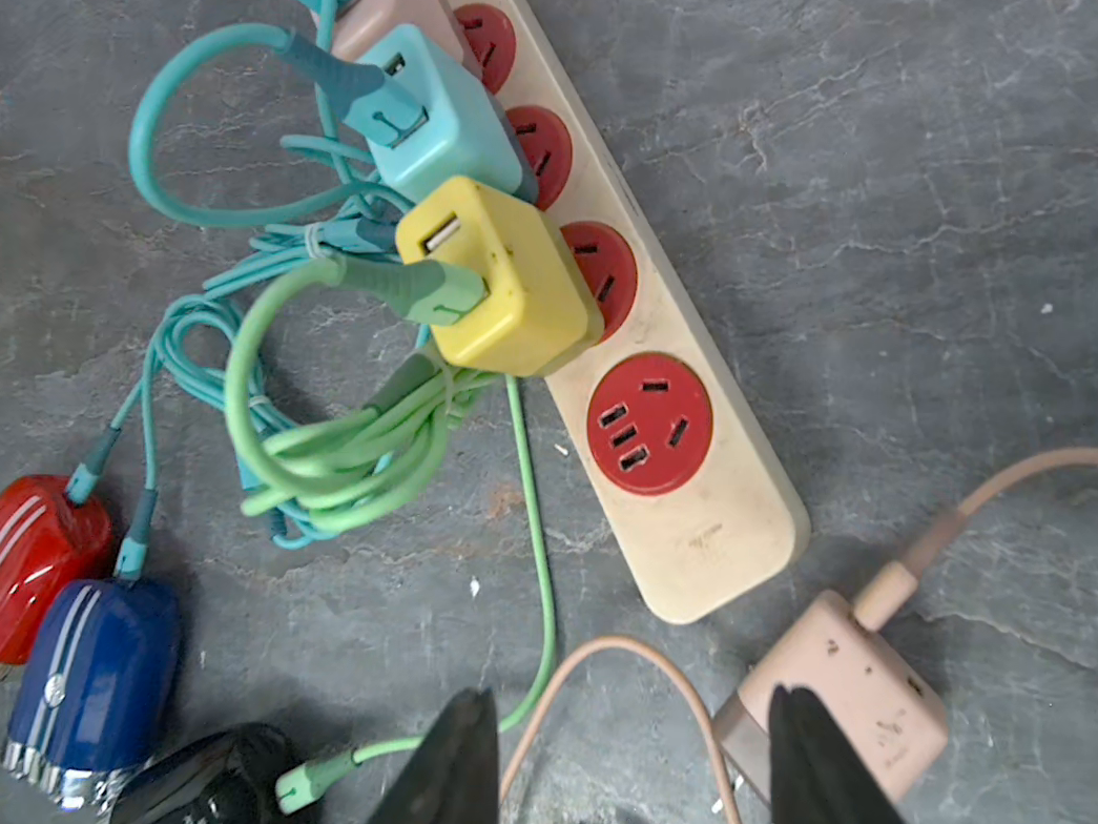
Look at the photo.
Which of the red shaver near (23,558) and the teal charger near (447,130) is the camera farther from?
The farther one is the red shaver.

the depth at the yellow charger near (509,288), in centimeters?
The depth is 16.1cm.

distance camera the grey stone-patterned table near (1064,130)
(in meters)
That's 0.201m.

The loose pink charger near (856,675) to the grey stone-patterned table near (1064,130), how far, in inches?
The distance is about 5.9in.

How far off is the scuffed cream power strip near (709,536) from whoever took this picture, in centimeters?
I'd say 18.7cm.

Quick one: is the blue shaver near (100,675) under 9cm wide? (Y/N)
Y

